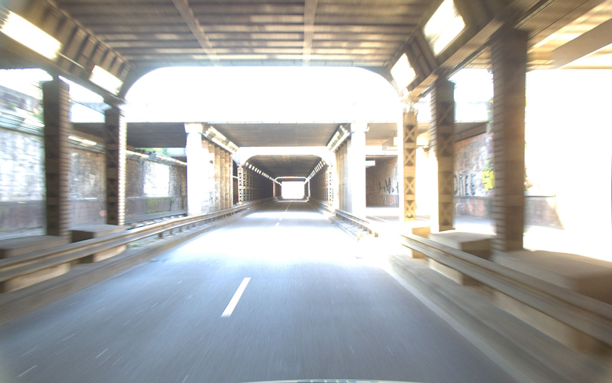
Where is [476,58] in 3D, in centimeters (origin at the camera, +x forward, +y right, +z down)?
(813, 262, -195)

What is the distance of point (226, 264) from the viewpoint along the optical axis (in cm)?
1172

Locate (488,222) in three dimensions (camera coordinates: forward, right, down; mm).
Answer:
(22560, 7759, 1444)

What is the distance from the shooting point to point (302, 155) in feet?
147

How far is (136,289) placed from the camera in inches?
343

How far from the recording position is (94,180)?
90.6ft

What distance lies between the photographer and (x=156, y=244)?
14496 millimetres

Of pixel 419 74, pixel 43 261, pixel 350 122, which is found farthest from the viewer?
pixel 350 122

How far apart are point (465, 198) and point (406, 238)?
55.2 feet

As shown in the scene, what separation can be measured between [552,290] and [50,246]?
785cm

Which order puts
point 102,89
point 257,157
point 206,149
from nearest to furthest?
1. point 102,89
2. point 206,149
3. point 257,157

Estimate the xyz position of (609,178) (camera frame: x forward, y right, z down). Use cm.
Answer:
(1499, 870, -28)

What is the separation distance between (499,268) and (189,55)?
29.9 ft

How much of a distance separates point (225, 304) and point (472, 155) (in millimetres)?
21775

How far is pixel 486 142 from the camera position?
2463 centimetres

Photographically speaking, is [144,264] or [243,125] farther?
[243,125]

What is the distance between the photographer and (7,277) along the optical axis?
7.51 m

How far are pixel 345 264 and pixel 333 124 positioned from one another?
13832 millimetres

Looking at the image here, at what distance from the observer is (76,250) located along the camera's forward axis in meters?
9.91

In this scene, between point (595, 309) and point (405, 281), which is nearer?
point (595, 309)

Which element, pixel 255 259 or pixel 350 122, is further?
pixel 350 122

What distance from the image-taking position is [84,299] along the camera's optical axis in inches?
319

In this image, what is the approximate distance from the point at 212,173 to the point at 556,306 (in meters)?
24.6
